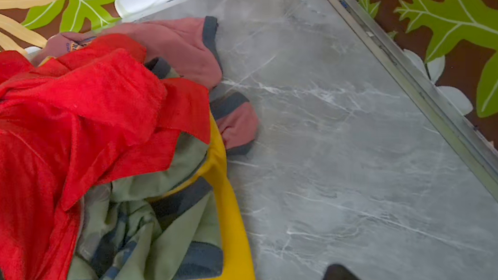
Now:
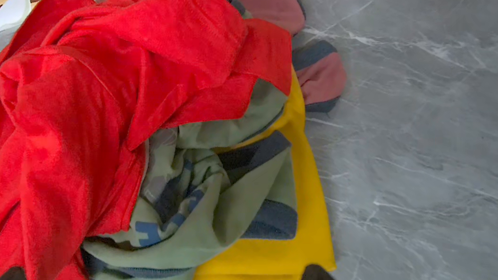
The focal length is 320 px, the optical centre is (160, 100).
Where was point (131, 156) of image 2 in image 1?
[65, 216]
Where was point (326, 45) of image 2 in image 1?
[239, 96]
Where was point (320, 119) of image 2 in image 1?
[240, 161]
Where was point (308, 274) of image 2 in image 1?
on the gripper
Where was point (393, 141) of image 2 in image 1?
[299, 176]
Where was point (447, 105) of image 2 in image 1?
[335, 141]
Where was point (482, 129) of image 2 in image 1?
[361, 160]
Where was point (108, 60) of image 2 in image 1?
[41, 128]
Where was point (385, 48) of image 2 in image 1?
[287, 96]
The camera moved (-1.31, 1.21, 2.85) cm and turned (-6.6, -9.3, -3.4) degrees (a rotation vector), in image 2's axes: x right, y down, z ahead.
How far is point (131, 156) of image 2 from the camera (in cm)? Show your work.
Same point in image 1: (65, 216)
Lens distortion: small, but non-square pixels can throw off triangulation
Depth by eye ≈ 21.3 cm
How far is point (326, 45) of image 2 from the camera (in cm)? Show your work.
Same point in image 1: (239, 96)
Lens distortion: small
Corrected for the turn = (239, 96) rotated by (6.6, 9.3, 3.4) degrees = (299, 64)
Disparity in x = 299 - 326 = -27 px
Pixels from centre = 299 - 160 = 139 px
Depth = (focal length * move right - pixels from centre * move ahead) / disparity = (320 * (-1.31) - 139 * 2.85) / (-27) = (-419.2 - 396.15) / (-27) = -815.35 / (-27) = 30.2 cm
